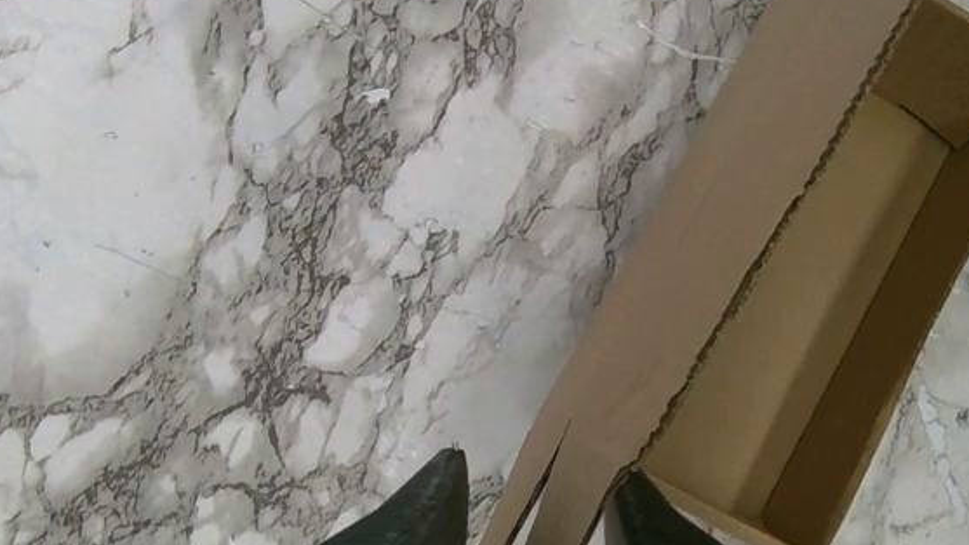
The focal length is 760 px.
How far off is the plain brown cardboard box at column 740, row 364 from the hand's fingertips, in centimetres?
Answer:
14.8 centimetres
